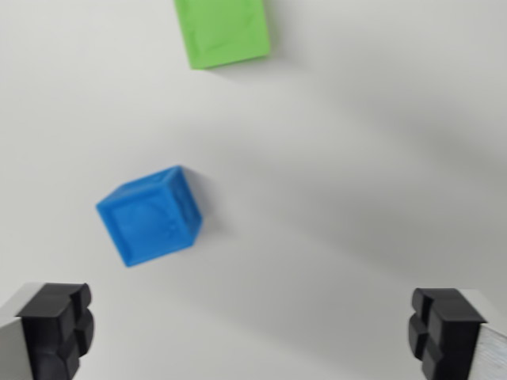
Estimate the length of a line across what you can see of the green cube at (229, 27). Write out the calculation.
True size: about 5.3 cm
Endpoints: (183, 35), (265, 21)
Apparent size = sqrt((265 - 183)^2 + (35 - 21)^2) = 83 px
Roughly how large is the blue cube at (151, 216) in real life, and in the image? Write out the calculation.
True size: about 7.0 cm
Endpoints: (109, 232), (194, 201)
Apparent size = sqrt((194 - 109)^2 + (232 - 201)^2) = 90 px
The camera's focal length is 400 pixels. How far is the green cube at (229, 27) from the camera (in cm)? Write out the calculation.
Depth = focal length * true size / apparent size = 400 * 5.3 / 83 = 25.5 cm
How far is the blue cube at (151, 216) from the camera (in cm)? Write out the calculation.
Depth = focal length * true size / apparent size = 400 * 7.0 / 90 = 31.1 cm
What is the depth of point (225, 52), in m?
0.260
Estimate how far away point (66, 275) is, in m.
0.359
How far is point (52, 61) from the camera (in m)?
0.310
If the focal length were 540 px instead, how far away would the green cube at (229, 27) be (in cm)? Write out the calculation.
Depth = focal length * true size / apparent size = 540 * 5.3 / 83 = 34.5 cm
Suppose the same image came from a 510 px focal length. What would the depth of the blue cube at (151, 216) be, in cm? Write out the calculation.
Depth = focal length * true size / apparent size = 510 * 7.0 / 90 = 39.7 cm
